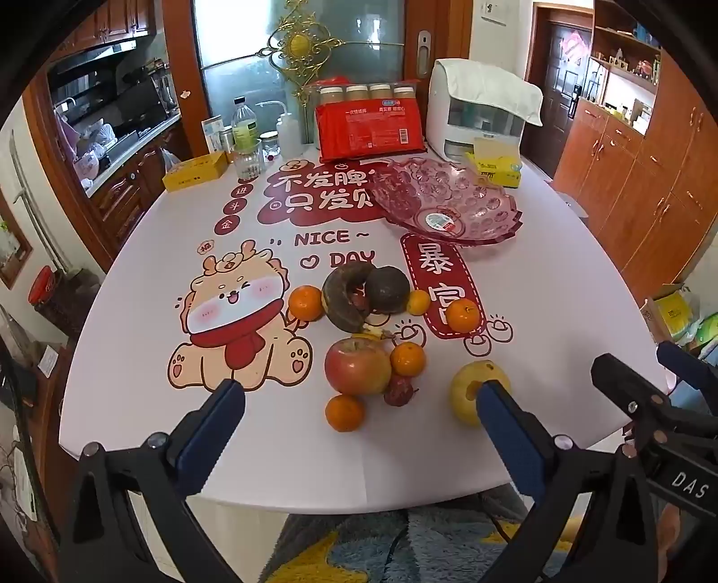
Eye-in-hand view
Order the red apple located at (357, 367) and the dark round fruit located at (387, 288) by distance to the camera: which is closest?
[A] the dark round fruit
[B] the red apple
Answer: [B] the red apple
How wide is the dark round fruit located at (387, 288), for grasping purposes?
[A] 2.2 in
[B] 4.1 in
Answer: [A] 2.2 in
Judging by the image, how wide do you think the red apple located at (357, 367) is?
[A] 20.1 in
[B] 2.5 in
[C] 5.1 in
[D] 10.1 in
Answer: [B] 2.5 in
